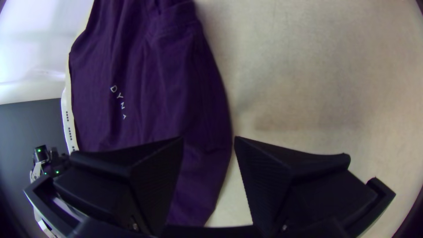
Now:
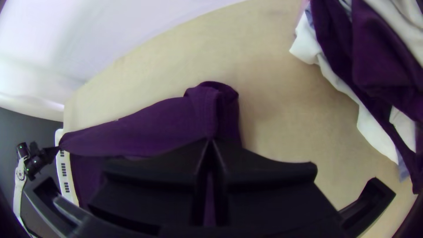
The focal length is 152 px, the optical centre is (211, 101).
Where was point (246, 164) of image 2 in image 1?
on the gripper
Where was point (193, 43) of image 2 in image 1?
out of view
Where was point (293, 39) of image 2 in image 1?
out of view
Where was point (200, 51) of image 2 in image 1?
out of view
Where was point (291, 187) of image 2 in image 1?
on the gripper
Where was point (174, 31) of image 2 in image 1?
out of view
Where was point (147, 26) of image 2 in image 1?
out of view
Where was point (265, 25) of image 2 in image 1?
out of view
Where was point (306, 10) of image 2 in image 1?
out of view
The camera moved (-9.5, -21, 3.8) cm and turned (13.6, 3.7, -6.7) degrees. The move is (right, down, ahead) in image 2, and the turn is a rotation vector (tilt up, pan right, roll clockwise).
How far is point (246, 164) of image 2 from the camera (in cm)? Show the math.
Match in image 1: it moves with the camera, so can't triangulate
Depth by eye ≈ 5.1 cm
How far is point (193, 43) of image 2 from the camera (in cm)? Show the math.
Match in image 1: out of view, so can't triangulate
Depth by eye ≈ 20.7 cm
